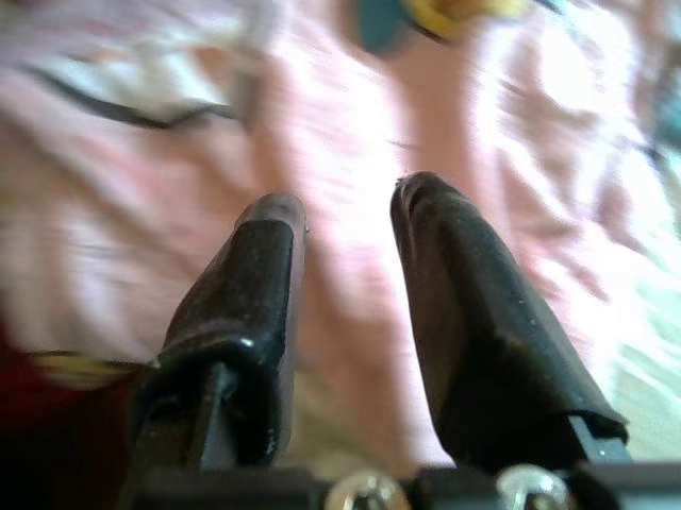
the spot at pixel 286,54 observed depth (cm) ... 23.6
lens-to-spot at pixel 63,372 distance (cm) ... 25.6
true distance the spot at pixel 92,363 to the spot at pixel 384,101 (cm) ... 22.5
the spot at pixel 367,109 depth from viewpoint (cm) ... 22.8
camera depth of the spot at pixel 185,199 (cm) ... 22.8
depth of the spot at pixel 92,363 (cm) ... 24.7
